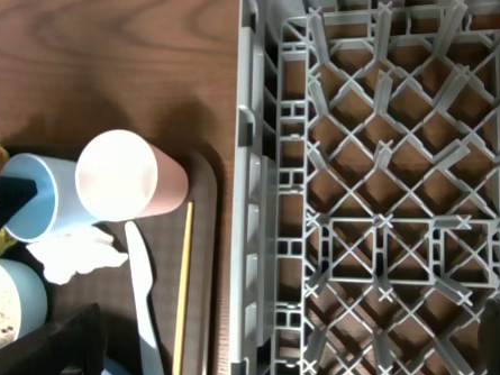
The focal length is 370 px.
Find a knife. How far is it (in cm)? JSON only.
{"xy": [142, 271], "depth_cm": 37.8}
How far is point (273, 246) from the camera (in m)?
0.345
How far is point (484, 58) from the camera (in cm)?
32.9
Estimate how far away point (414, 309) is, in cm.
32.0
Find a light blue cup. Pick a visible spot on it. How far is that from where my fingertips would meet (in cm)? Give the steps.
Where the fingertips would meet: pixel (293, 334), depth ≈ 9.5 cm
Light blue cup: pixel (54, 213), depth ≈ 30.7 cm
Ahead = object depth - fingertip depth = 30.7 - 9.5 = 21.2 cm
Right of the fingertips ≈ -20.3 cm
Down from the fingertips ≈ -2.3 cm
Distance = √(ahead² + right² + down²) = √(21.2² + (-20.3)² + (-2.3)²) = 29.4 cm
